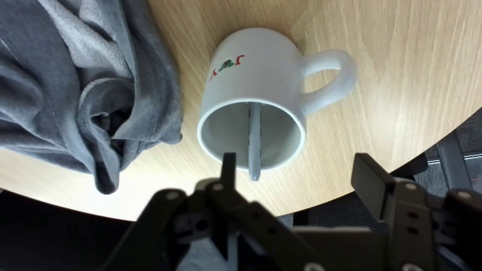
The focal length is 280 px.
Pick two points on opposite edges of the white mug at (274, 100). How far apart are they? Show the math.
Actual size ≈ 13.2 cm
Opposite edges: (251, 179), (292, 42)
Apparent size = sqrt((292 - 251)^2 + (179 - 42)^2) = 143 px
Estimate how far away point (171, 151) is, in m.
0.409
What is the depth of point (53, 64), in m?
0.278
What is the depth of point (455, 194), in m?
0.113
